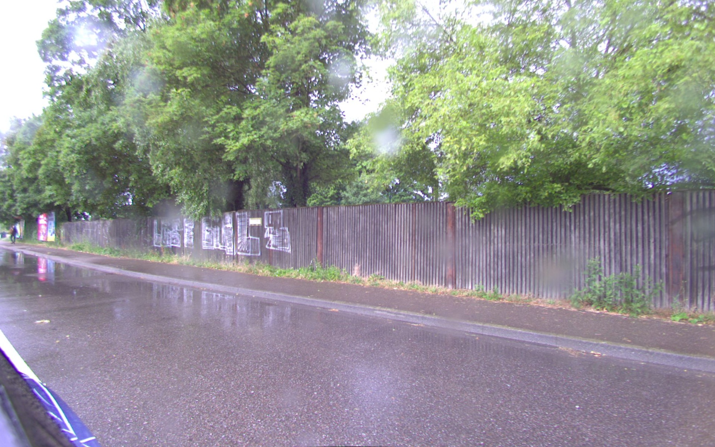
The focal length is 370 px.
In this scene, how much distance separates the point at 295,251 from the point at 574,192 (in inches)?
299

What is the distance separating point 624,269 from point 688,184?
170 centimetres

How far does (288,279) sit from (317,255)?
1106mm

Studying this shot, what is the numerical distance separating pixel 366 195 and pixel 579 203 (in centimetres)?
3719

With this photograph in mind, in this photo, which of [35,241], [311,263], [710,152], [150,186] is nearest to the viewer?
[710,152]

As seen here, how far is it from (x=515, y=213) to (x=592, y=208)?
4.44 feet

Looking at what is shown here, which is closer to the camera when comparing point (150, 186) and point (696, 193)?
point (696, 193)

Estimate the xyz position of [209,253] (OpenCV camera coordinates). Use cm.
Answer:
(-556, 119, 1445)

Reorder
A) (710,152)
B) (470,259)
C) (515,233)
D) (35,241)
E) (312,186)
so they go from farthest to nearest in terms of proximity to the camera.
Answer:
(35,241) → (312,186) → (470,259) → (515,233) → (710,152)

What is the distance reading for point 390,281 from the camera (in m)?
9.44

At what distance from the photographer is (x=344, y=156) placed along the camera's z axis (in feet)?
39.9

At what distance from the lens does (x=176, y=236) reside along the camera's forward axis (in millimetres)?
16427

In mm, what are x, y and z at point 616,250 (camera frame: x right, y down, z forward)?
(4817, 501, 6762)

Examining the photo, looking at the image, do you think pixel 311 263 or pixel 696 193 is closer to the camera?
pixel 696 193

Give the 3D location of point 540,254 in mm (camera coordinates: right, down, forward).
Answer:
(3790, 621, 7471)

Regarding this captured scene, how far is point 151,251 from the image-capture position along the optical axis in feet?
59.2

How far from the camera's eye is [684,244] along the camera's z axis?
20.5 feet

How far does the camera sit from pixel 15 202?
3185 cm

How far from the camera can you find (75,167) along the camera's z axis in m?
14.9

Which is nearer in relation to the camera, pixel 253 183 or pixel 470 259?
pixel 470 259

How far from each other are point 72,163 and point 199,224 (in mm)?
5249

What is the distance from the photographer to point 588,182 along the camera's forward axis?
698 centimetres

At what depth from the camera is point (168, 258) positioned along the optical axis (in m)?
16.2
